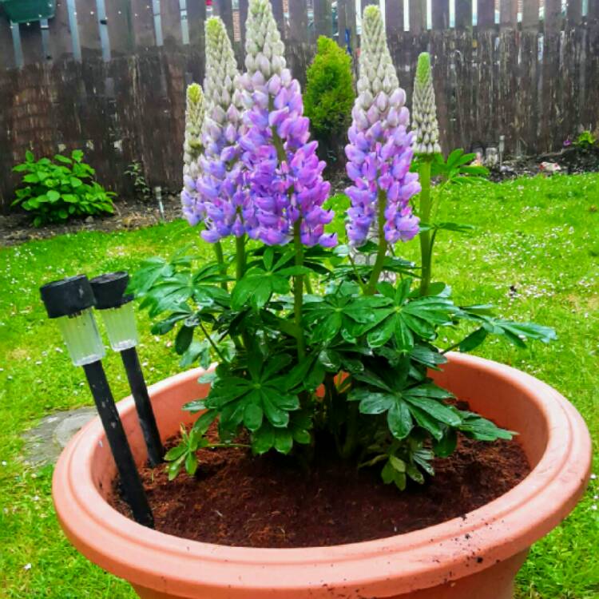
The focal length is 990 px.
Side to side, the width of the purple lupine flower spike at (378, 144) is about 71 mm.
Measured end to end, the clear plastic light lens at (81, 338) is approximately 56 mm.
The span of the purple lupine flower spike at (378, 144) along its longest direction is 251 mm.
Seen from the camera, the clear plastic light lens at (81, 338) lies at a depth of 1074 mm.
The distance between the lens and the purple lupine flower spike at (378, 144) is 1044 mm.
